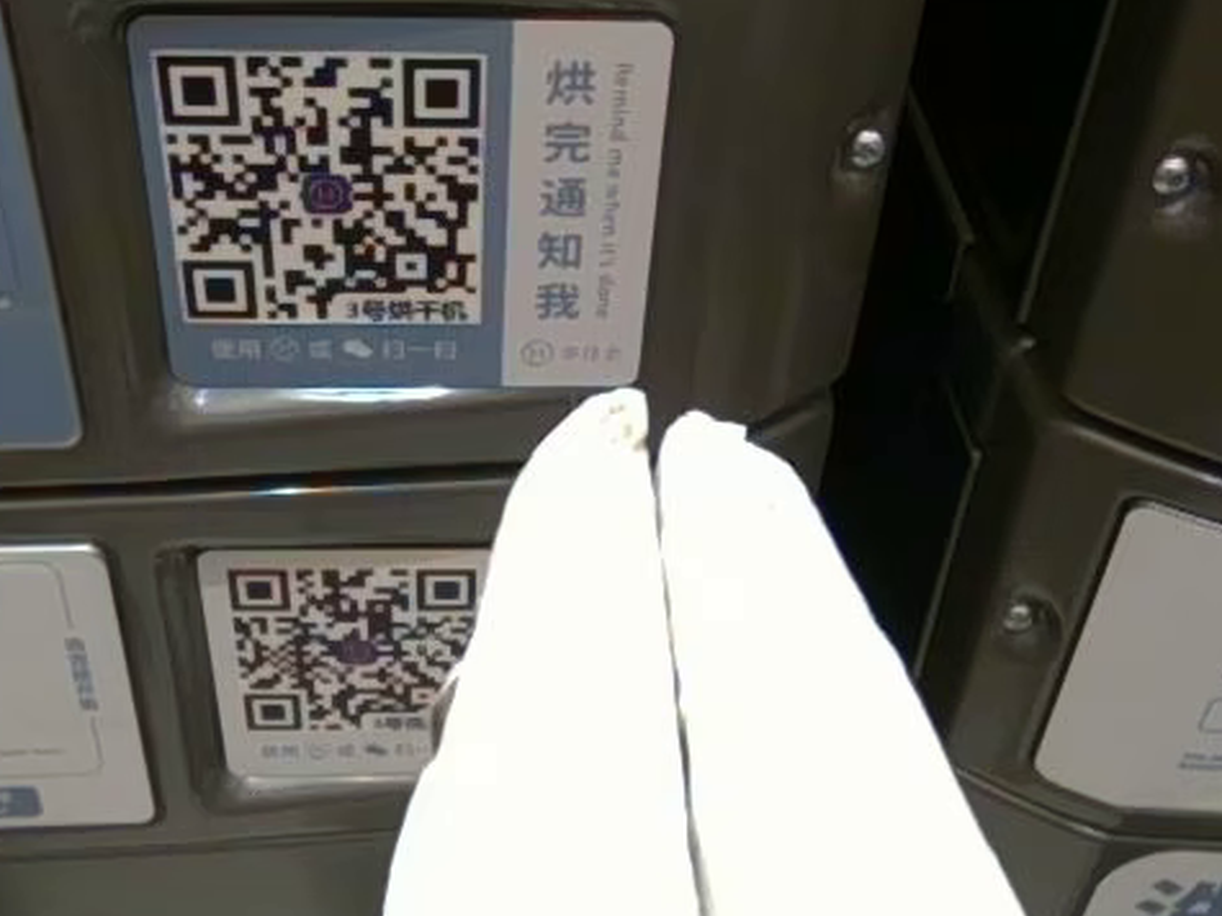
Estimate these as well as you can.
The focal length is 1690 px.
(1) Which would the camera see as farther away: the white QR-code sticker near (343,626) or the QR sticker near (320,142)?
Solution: the white QR-code sticker
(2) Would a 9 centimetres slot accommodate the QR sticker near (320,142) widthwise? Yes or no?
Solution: yes
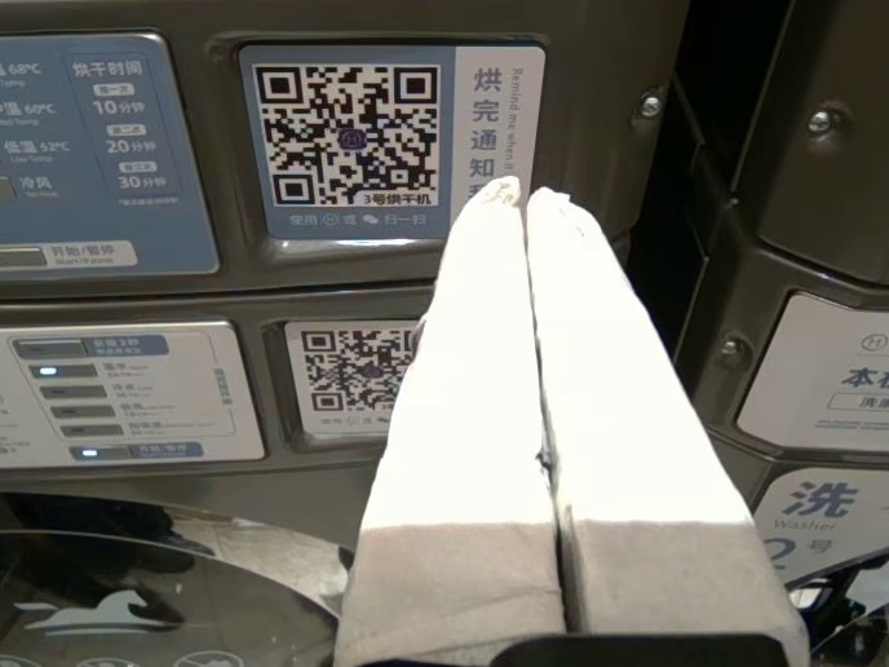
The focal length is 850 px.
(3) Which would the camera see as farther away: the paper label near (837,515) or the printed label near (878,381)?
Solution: the paper label
